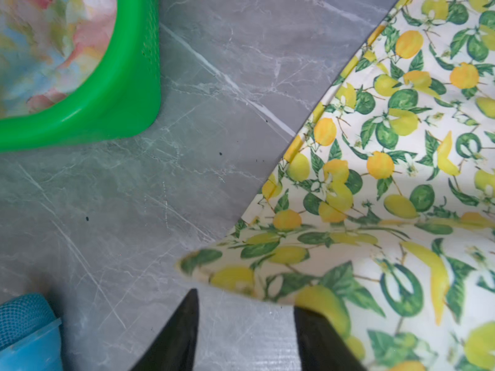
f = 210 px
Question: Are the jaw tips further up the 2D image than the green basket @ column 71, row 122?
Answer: No.

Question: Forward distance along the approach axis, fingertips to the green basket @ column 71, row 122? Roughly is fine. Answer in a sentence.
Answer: Moving straight along its axis, the tool tip reaches the level of the green basket @ column 71, row 122 after 2 inches.

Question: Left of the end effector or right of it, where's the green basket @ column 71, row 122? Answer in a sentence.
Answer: Relative to my fingers, the green basket @ column 71, row 122 is on my left.

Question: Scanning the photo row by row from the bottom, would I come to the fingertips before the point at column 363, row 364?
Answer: No.

